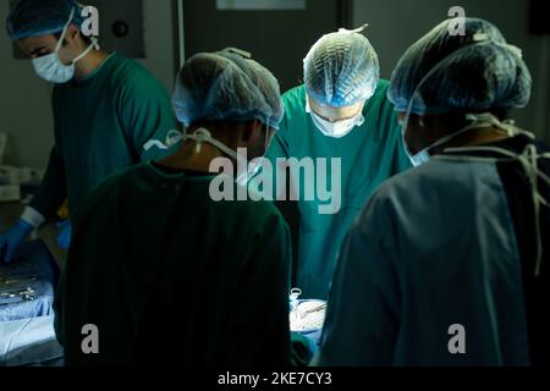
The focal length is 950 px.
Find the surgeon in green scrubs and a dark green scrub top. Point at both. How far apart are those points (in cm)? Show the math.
Surgeon in green scrubs: pixel (186, 241), depth ≈ 185.7 cm
Dark green scrub top: pixel (102, 130), depth ≈ 272.0 cm
Offset in the image plane ≈ 42.3 cm
Depth offset = 272.0 − 185.7 = 86.3 cm
Distance = √(offset in the image plane² + depth offset²) = √(42.3² + 86.3²) = 96.1 cm
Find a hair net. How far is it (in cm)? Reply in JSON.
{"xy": [461, 72], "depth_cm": 182.7}
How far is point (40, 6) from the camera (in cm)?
260.6
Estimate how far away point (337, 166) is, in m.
2.681
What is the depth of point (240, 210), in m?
1.864
